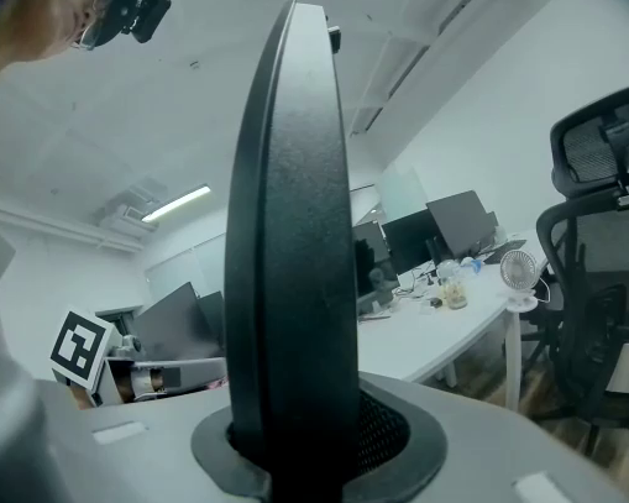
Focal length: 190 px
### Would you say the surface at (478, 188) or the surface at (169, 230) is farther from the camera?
surface at (169, 230)

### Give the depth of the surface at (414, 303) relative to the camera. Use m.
0.81

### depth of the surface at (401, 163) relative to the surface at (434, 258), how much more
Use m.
2.08

